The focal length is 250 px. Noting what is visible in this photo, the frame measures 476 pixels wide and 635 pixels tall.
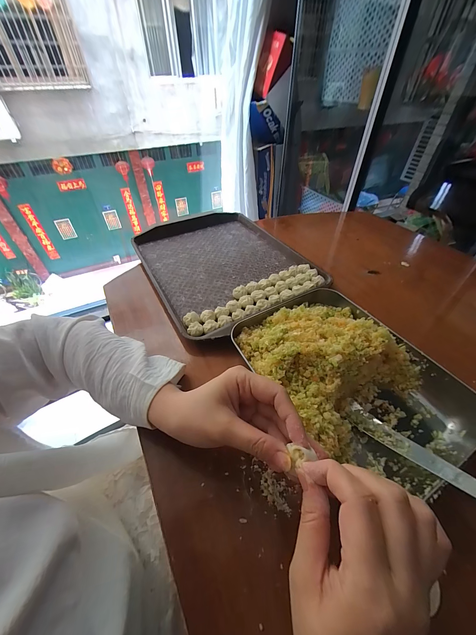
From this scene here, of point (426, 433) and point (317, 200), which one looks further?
point (317, 200)

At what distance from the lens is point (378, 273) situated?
1.677 feet

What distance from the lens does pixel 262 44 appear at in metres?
1.043

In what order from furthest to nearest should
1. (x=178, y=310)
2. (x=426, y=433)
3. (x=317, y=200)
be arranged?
(x=317, y=200), (x=178, y=310), (x=426, y=433)

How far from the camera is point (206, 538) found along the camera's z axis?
0.221m

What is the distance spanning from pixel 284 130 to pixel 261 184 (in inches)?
9.90

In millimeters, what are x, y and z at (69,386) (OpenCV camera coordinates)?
(-220, 90, 320)

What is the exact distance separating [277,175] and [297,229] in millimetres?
724

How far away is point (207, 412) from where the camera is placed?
0.702 ft

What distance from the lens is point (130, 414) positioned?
263 millimetres

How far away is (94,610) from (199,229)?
657 mm

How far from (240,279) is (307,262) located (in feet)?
0.466

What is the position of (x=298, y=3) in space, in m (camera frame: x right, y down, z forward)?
(0.237, -1.225, 0.958)

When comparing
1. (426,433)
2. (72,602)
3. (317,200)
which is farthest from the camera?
(317,200)

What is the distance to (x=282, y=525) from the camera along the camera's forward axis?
0.225m

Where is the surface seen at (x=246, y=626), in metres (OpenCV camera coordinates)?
(0.007, 0.231, 0.184)

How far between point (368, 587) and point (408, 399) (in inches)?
9.52

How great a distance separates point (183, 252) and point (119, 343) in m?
0.324

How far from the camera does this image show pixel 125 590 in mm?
271

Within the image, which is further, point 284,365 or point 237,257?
point 237,257

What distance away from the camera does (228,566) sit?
0.207m

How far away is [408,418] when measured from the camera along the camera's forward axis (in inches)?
11.49

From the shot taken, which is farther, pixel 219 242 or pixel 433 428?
pixel 219 242
